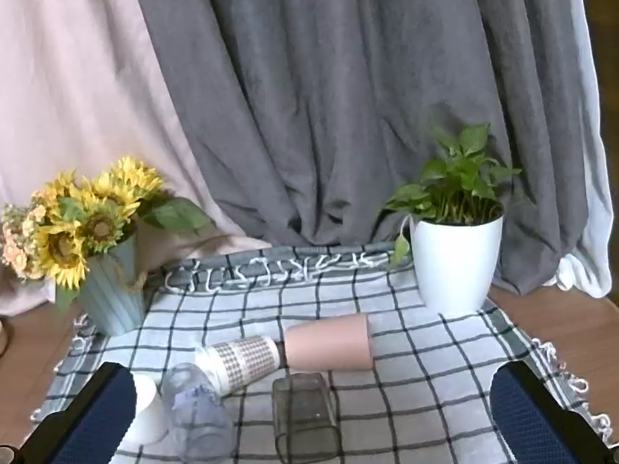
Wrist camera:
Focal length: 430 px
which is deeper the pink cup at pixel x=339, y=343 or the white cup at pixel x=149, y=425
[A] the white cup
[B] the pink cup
[B]
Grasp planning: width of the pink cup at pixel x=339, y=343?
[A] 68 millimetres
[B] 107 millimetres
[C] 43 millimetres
[A]
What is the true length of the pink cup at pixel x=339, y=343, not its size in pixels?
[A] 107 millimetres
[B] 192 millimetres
[A]
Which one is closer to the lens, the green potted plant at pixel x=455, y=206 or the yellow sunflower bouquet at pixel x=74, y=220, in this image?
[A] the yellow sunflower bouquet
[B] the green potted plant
[A]
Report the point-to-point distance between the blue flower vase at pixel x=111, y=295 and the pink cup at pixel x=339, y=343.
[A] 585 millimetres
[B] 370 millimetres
[B]
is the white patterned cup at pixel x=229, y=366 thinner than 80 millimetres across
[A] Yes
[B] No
[A]
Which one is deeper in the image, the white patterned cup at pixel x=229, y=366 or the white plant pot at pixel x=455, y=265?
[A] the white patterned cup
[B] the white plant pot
[B]
